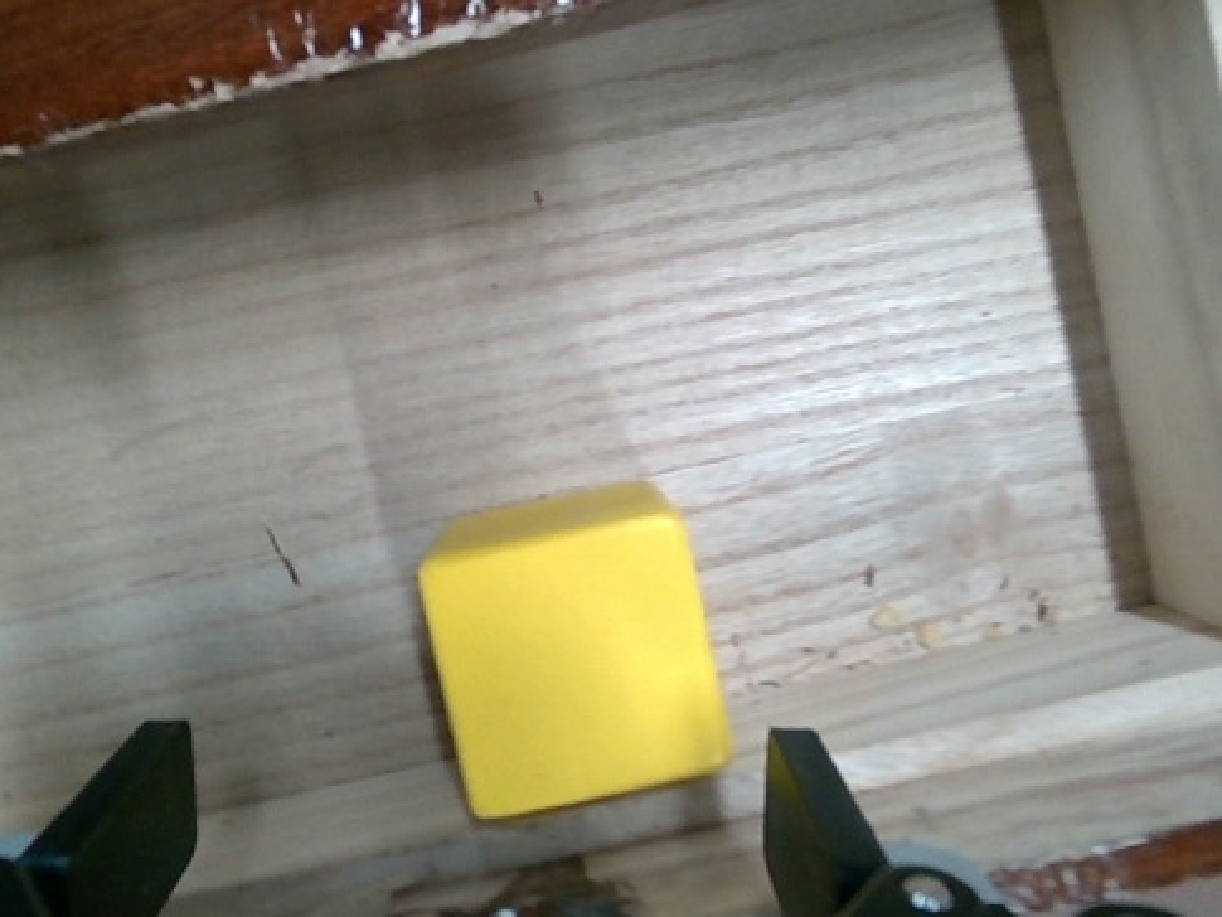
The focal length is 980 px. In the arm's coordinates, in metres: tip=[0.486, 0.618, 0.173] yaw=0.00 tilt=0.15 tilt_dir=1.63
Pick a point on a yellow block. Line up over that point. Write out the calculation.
Yellow block: pixel (560, 600)
Going straight down, the gripper lands at: (494, 726)
Offset right in the picture ≈ 0.013 m
Offset up in the picture ≈ 0.024 m
Picture right, in the arm's axes = (cos(yaw), sin(yaw)) = (cos(0.00), sin(0.00)) = (1.000, 0.000)
Picture up, in the arm's axes = (-sin(yaw), cos(yaw)) = (0.000, 1.000)
Move = offset right × picture right + offset up × picture up = 0.013 × (1.000, 0.000) + 0.024 × (0.000, 1.000) = (0.013, 0.024) m
New position = tip + move = (0.486, 0.618) + (0.013, 0.024) = (0.499, 0.642) m
Length of the move = √(0.013² + 0.024²) = 0.027 m
Lined up already (within 0.02 m)? 0.027 ≥ 0.02, so no
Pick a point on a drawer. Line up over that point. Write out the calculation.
Drawer: pixel (890, 248)
Going straight down, the gripper lands at: (494, 726)
Offset right in the picture ≈ 0.090 m
Offset up in the picture ≈ 0.096 m
Picture right, in the arm's axes = (cos(yaw), sin(yaw)) = (cos(0.00), sin(0.00)) = (1.000, 0.000)
Picture up, in the arm's axes = (-sin(yaw), cos(yaw)) = (0.000, 1.000)
Move = offset right × picture right + offset up × picture up = 0.090 × (1.000, 0.000) + 0.096 × (0.000, 1.000) = (0.090, 0.096) m
New position = tip + move = (0.486, 0.618) + (0.090, 0.096) = (0.576, 0.714) m
Length of the move = √(0.090² + 0.096²) = 0.132 m
Lined up already (within 0.02 m)? 0.132 ≥ 0.02, so no
